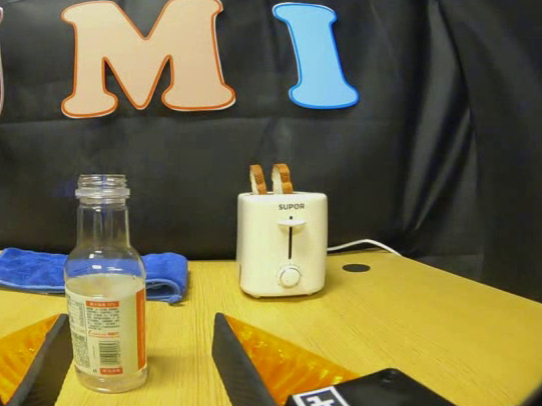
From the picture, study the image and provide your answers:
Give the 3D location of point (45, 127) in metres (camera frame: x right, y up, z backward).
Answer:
(-0.471, 0.186, -0.534)

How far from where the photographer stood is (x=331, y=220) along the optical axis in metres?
0.679

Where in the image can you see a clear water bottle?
[105, 293]

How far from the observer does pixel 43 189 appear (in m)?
0.555

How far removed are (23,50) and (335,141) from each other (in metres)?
0.759

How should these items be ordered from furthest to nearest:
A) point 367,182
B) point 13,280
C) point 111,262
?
point 367,182, point 13,280, point 111,262

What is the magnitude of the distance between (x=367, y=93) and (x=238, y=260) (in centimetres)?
49.1

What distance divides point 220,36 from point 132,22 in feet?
0.678

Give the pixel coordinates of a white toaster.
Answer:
(282, 244)

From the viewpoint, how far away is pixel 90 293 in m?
0.173

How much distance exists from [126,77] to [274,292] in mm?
542

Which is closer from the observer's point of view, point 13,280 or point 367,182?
point 13,280

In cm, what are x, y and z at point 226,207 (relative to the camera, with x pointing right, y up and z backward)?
(-8.9, -1.0, -63.9)

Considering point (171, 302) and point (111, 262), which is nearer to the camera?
point (111, 262)

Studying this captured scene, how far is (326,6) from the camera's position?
0.643 m

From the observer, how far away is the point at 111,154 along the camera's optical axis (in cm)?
57.6

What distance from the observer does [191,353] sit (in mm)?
277

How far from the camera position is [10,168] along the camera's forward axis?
0.528 m

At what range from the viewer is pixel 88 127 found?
1.829 ft
